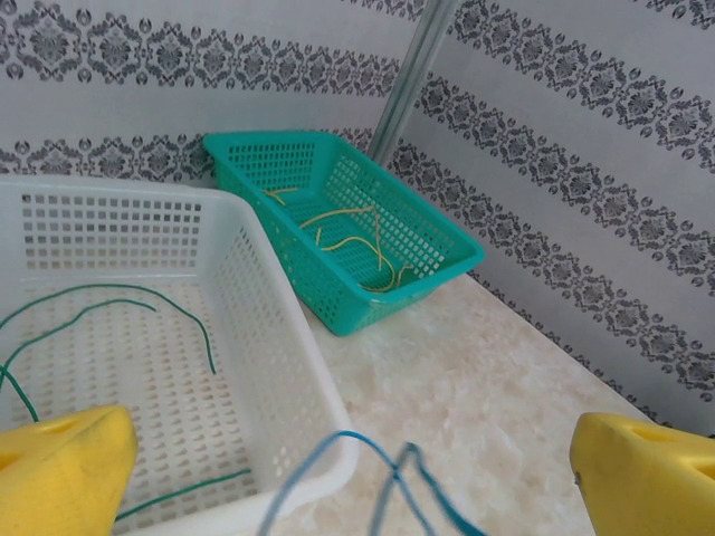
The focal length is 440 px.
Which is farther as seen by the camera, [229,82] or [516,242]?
[516,242]

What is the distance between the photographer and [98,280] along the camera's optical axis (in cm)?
46.1

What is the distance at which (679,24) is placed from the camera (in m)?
0.557

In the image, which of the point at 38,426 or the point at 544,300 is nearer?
the point at 38,426

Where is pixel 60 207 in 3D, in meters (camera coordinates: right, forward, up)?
(-0.276, 0.415, 0.062)

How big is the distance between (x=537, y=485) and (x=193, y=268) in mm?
453

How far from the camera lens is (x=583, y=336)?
73.5cm

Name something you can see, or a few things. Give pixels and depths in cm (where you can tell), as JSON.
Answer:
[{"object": "blue cable", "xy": [391, 470]}, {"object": "teal basket", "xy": [436, 239], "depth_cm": 65.2}, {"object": "white basket", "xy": [269, 336], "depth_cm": 40.4}]

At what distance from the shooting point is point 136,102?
0.499m

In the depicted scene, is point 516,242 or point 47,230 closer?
point 47,230

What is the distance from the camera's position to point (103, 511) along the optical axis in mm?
85

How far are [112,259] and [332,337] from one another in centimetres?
25.8

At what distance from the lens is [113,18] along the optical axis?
431 mm

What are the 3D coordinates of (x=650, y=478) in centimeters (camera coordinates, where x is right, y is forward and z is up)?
(4.9, 7.1, -3.4)

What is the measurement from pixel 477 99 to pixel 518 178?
0.500 feet

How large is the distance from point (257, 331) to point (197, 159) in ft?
1.015

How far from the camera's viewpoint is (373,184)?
71.1cm

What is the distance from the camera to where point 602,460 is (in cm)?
8.4
